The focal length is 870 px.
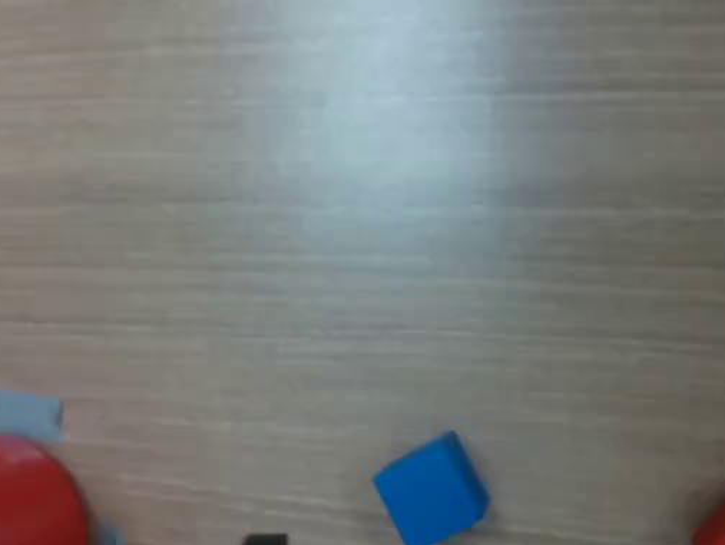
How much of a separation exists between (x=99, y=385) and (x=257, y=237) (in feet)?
0.27

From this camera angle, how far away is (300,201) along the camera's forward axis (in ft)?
1.00

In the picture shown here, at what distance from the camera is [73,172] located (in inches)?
12.94

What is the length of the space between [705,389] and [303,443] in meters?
0.13

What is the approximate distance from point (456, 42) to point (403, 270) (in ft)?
0.26

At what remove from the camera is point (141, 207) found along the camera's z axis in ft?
1.05

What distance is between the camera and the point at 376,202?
29.8 cm

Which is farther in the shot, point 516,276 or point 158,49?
point 158,49

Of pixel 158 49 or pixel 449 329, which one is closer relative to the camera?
pixel 449 329

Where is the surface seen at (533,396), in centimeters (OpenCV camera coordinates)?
(5.5, 4.0, 28.5)

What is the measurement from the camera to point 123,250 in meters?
0.32

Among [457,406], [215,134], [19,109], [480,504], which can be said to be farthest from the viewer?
[19,109]

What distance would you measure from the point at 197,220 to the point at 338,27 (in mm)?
85

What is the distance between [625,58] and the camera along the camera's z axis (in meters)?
0.28

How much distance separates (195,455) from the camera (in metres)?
0.32

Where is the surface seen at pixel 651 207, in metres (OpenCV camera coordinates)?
(0.090, -0.020, 0.275)

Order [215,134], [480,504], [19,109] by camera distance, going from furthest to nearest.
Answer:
1. [19,109]
2. [215,134]
3. [480,504]

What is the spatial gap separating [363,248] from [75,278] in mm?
112

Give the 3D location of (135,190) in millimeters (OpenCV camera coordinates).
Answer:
(-84, -30, 322)

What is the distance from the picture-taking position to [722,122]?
0.885 ft

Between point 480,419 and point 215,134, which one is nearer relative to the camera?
point 480,419

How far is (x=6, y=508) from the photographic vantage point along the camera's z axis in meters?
0.28

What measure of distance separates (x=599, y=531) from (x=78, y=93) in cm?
23.9
